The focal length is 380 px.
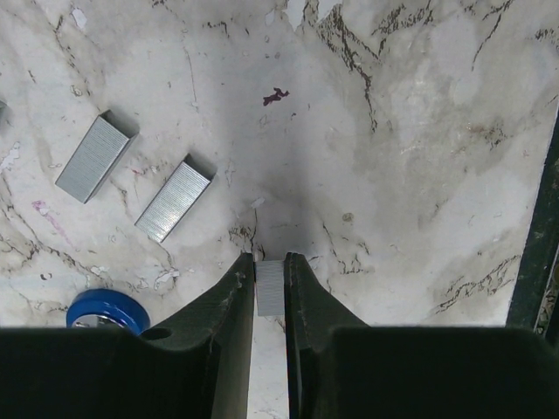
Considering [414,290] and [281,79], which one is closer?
[281,79]

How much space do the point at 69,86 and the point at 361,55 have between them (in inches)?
3.86

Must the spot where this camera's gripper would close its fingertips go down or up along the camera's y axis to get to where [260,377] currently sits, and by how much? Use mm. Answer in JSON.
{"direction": "down", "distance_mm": 68}

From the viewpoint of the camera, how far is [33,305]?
0.602ft

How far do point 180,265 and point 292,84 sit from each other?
0.090 metres

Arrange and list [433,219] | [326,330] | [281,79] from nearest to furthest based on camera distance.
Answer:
[326,330] → [281,79] → [433,219]

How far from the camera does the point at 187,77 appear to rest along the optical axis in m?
0.126

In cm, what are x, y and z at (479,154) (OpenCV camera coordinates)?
(7.1, -1.9, 13.0)

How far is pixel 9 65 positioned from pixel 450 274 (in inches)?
7.11

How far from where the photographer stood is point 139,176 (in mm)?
145

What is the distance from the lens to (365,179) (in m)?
0.138

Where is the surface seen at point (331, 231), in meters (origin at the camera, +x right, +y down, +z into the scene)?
(0.021, 0.009, 0.150)

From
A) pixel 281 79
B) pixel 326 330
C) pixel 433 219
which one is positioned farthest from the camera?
pixel 433 219

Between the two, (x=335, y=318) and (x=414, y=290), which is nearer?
(x=335, y=318)

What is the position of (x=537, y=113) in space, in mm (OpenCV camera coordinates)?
(85, -32, 121)

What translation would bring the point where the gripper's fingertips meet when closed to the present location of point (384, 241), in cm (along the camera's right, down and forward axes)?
(4.5, -0.8, 0.1)

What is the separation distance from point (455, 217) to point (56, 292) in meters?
0.179

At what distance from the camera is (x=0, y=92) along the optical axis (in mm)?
134

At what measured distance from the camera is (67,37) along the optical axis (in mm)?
123

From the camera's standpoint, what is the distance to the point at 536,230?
0.489 ft

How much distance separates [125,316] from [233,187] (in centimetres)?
8.2

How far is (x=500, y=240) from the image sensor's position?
0.479ft

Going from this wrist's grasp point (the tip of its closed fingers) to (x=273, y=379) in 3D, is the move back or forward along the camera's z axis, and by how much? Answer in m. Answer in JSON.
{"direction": "forward", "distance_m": 0.048}

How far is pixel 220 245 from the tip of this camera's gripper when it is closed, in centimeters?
2.4

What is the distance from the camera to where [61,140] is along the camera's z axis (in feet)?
0.460

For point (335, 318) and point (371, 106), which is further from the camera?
point (371, 106)

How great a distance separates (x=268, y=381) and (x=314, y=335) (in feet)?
0.473
